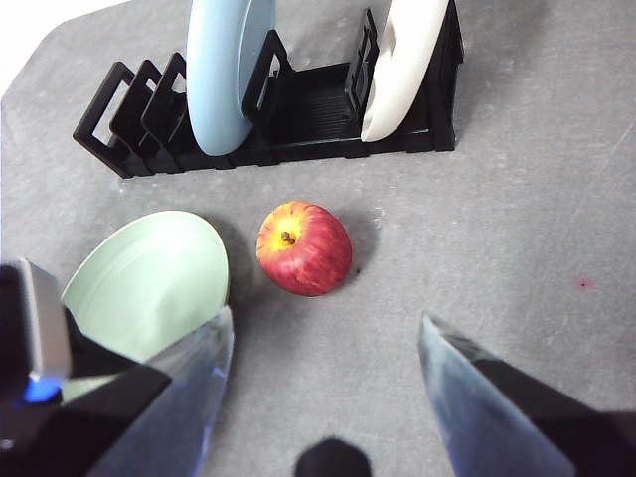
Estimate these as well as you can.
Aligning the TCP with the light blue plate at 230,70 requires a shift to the left.
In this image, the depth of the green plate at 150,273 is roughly 45.4 centimeters.
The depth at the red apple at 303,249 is 31.9 centimeters.
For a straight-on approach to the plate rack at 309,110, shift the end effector 1.6 centimeters to the left and 2.6 centimeters up.
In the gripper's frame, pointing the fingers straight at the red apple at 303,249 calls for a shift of 1.5 centimeters to the left and 5.1 centimeters down.
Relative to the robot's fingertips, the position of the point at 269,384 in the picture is lower.
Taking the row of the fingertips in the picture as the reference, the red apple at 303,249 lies above it.
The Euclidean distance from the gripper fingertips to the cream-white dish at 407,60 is 21.1 centimeters.
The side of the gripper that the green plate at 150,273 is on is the left.
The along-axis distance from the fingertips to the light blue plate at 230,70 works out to 26.2 centimeters.
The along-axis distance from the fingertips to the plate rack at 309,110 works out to 37.3 centimeters.
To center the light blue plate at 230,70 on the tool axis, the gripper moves 7.5 centimeters to the left and 6.7 centimeters up.
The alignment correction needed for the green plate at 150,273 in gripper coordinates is 17.6 centimeters to the left and 12.6 centimeters down.
